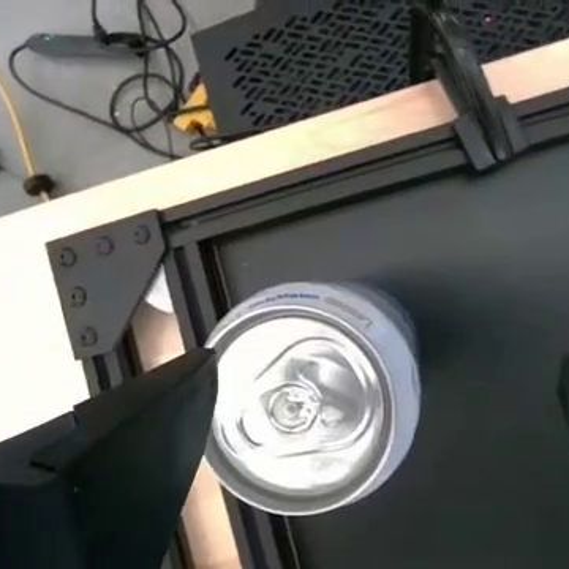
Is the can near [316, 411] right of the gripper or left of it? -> left
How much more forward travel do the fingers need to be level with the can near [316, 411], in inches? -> 0.4
